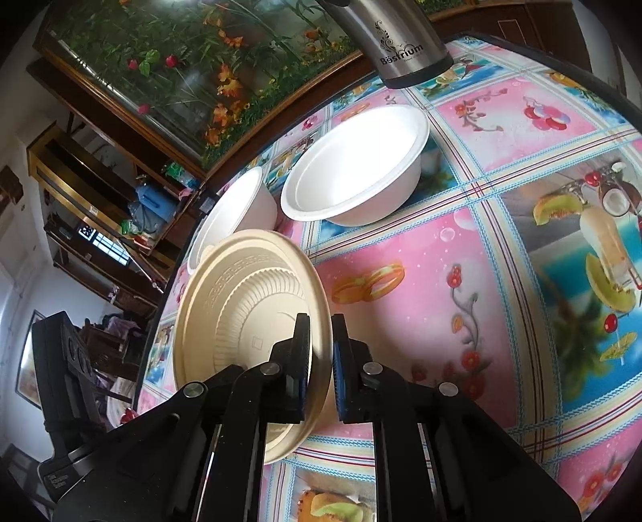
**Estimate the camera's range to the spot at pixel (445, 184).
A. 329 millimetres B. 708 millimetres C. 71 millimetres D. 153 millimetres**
D.

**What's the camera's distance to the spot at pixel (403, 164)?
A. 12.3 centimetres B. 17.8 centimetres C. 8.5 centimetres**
A.

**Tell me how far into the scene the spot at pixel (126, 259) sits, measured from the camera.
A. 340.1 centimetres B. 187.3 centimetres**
A.

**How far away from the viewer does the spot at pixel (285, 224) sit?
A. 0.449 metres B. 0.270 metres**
B.

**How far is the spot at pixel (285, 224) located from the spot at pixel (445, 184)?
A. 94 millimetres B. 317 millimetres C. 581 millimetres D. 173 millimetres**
D.

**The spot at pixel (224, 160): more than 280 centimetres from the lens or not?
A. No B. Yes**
A.

